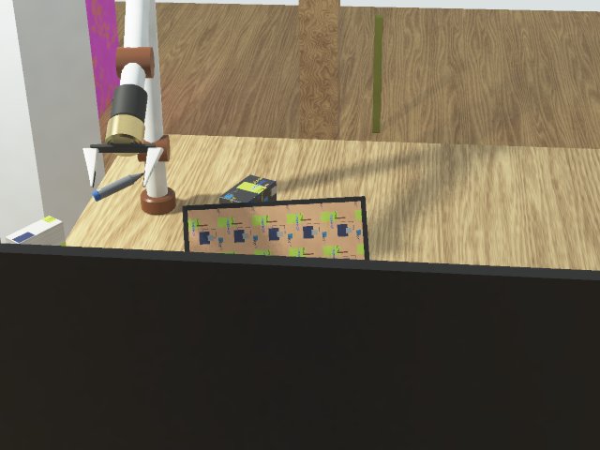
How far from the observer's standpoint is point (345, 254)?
190.2 centimetres

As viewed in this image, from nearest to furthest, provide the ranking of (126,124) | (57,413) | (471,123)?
1. (57,413)
2. (126,124)
3. (471,123)

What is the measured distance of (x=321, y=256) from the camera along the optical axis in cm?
189.9

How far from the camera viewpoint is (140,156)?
217.8 centimetres

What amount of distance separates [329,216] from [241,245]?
0.164 meters

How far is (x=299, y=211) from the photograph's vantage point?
1.905 metres

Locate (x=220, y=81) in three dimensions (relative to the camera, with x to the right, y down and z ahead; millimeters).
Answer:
(-382, -694, 5189)

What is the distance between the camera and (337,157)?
8.090ft

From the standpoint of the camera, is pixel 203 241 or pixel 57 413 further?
pixel 203 241

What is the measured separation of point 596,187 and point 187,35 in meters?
3.801

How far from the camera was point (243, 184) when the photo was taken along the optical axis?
219.3 cm

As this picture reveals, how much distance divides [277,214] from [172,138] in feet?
2.451

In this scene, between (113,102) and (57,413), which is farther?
(113,102)

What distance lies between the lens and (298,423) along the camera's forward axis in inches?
49.53

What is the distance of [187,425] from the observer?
1279mm

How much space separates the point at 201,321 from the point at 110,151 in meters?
0.688

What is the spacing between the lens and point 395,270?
3.752 ft

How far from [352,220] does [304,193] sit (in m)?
0.416

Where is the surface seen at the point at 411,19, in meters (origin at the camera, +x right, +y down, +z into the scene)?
(0.616, -1.141, 5.966)

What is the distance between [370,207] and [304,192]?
6.17 inches

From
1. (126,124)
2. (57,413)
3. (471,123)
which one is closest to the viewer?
(57,413)

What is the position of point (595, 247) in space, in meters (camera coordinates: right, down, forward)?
(0.576, 0.043, 2.097)
